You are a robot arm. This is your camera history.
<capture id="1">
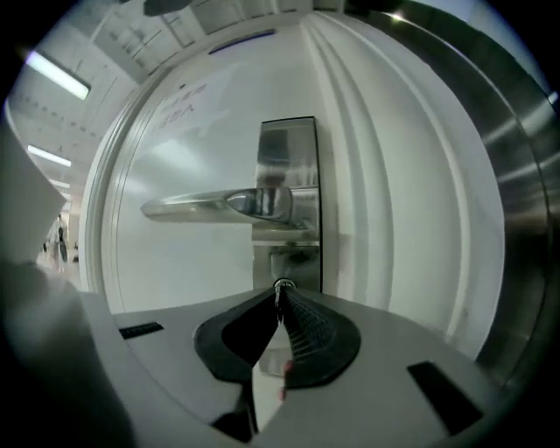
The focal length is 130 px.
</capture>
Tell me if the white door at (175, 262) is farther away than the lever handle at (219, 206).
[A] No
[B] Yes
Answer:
[B]
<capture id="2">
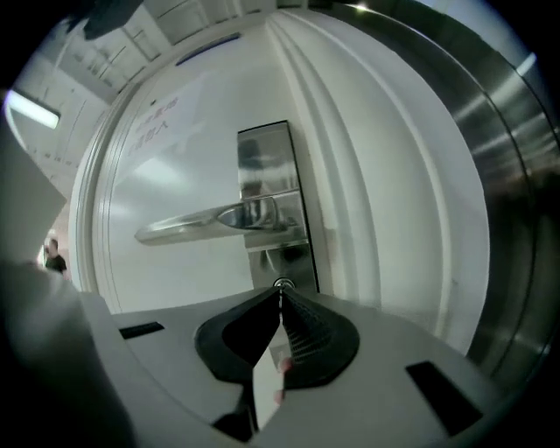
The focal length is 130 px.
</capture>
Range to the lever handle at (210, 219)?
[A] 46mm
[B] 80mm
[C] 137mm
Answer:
[B]
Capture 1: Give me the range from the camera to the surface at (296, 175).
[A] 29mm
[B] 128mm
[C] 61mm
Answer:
[B]
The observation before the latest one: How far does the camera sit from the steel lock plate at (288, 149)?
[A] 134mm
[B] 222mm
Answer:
[A]
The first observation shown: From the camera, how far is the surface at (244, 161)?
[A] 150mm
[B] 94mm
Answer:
[A]
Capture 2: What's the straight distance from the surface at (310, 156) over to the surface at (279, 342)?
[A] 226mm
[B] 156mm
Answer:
[A]
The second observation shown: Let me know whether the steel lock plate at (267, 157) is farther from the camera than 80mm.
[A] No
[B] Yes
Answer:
[B]
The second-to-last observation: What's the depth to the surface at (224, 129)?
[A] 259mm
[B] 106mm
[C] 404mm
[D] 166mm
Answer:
[D]
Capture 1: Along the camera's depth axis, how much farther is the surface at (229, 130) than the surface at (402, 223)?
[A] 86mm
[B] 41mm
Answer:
[A]
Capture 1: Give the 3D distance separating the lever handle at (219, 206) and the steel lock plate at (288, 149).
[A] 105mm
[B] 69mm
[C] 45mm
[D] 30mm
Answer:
[A]
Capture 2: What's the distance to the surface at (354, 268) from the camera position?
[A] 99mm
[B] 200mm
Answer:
[A]
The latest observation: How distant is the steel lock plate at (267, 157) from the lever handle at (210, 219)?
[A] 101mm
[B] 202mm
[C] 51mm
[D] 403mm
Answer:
[A]
